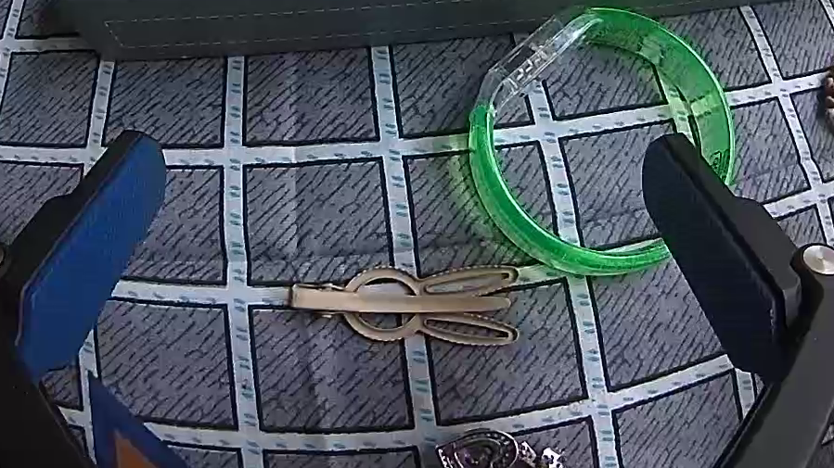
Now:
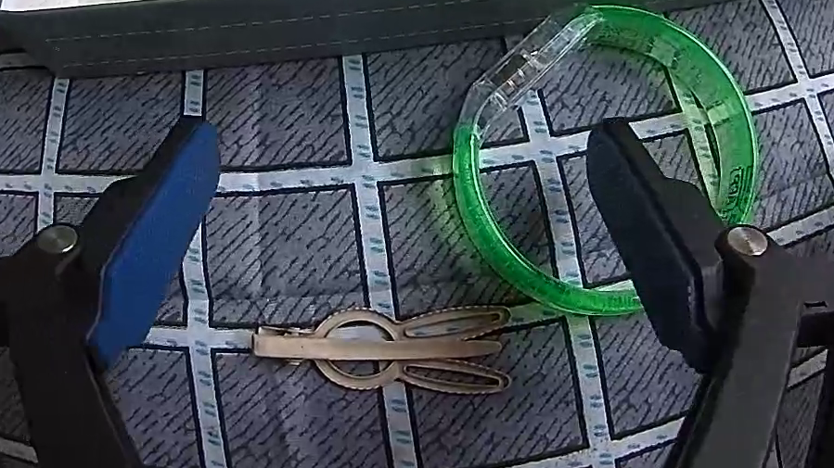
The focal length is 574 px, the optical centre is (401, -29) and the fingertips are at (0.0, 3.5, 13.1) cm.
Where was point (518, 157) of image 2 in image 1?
[525, 137]
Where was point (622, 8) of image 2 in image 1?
[616, 11]
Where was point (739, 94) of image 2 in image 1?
[719, 91]
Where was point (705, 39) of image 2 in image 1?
[689, 41]
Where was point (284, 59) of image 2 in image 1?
[318, 48]
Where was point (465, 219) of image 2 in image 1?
[479, 189]
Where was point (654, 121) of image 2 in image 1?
[643, 111]
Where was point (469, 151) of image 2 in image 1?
[485, 130]
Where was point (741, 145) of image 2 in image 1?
[720, 134]
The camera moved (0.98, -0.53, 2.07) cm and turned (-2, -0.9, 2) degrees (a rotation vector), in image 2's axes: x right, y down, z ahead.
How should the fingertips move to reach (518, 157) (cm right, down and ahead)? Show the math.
Match in image 1: (525, 137)
Lens distortion: small
With the camera's turn undone = (525, 137) rotated by (2, 0.9, -2) degrees = (539, 112)
Disparity in y = 112 − 157 = -45 px
Pixels from centre = 112 − (-29) = 141 px
Depth = (focal length × move down − pixels from centre × move ahead) ÷ disparity = (574 × (-0.53) − 141 × 2.07) ÷ (-45) = (-304.22 − 291.87) ÷ (-45) = -596.09 ÷ (-45) = 13.2 cm
Right of the camera ≈ 2.8 cm
Down from the camera ≈ 4.5 cm
Offset = (right, down, depth) − fingertips = (2.8, 4.5, 13.2) − (0.0, 3.5, 13.1) = (2.8, 1.0, 0.1) cm
Between the fingers? maybe
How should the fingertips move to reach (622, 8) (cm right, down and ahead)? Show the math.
Match in image 1: (616, 11)
Lens distortion: small
With the camera's turn undone = (616, 11) rotated by (2, 0.9, -2) degrees = (627, -17)
Disparity in y = -17 − 8 = -25 px
Pixels from centre = -17 − (-29) = 12 px
Depth = (focal length × move down − pixels from centre × move ahead) ÷ disparity = (574 × (-0.53) − 12 × 2.07) ÷ (-25) = (-304.22 − 24.84) ÷ (-25) = -329.06 ÷ (-25) = 13.2 cm
Right of the camera ≈ 5.4 cm
Down from the camera ≈ 0.9 cm
Offset = (right, down, depth) − fingertips = (5.4, 0.9, 13.2) − (0.0, 3.5, 13.1) = (5.4, -2.6, 0.1) cm
Between the fingers? no
